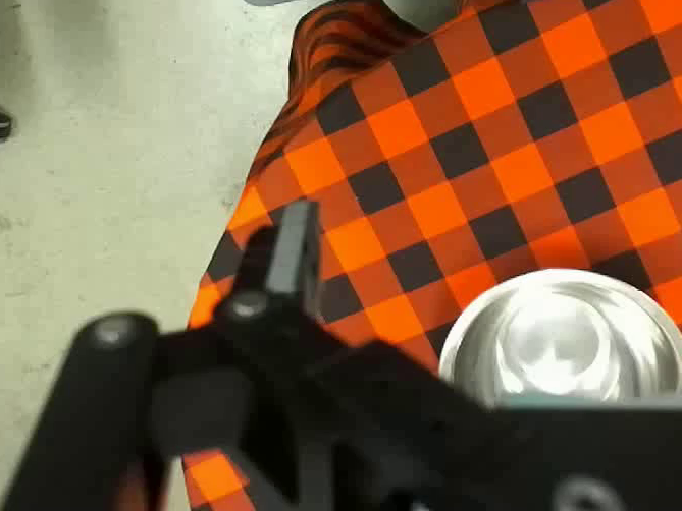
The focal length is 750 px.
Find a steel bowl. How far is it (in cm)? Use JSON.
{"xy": [564, 336], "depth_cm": 66.8}
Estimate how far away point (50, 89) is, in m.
1.530
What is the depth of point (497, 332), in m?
0.649
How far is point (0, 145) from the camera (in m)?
1.575
